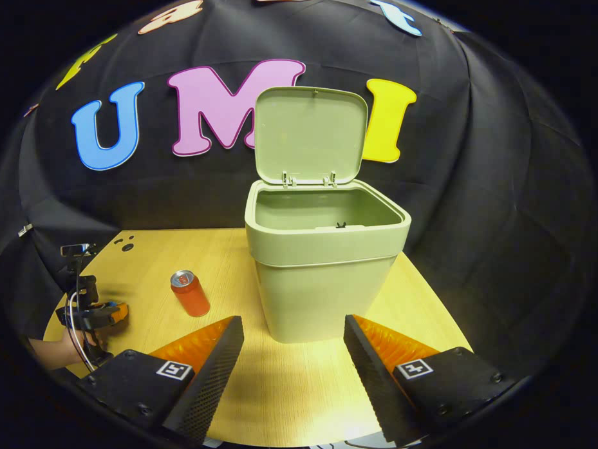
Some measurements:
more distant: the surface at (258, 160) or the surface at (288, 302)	the surface at (258, 160)
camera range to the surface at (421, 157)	563 millimeters
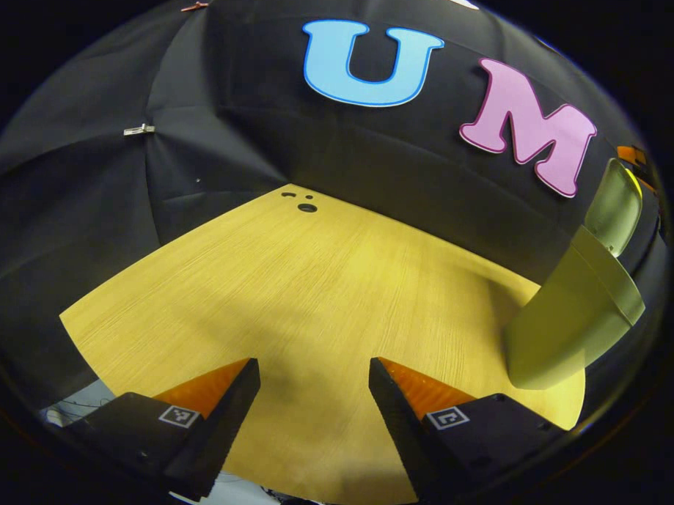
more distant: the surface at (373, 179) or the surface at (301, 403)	the surface at (373, 179)
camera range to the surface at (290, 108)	503 millimeters
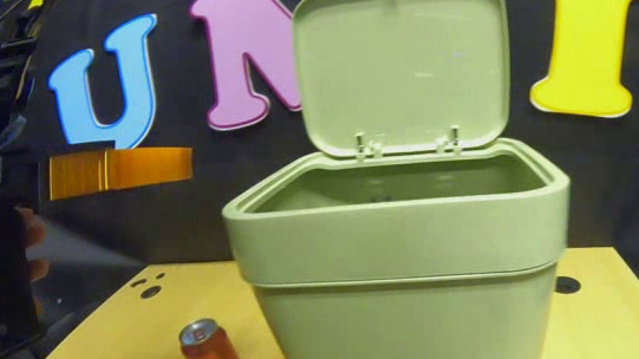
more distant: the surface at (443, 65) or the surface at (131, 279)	the surface at (131, 279)
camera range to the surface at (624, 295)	404 millimeters
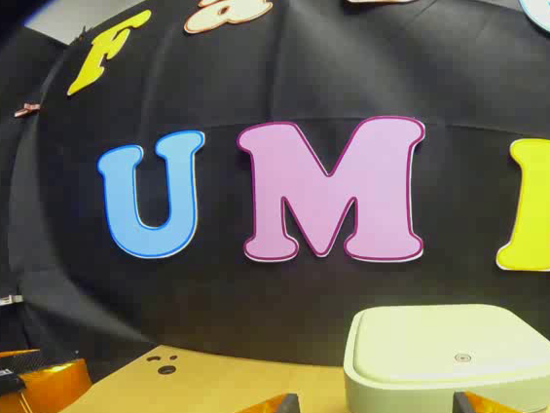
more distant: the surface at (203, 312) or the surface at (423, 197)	the surface at (203, 312)
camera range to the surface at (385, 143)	528 millimeters
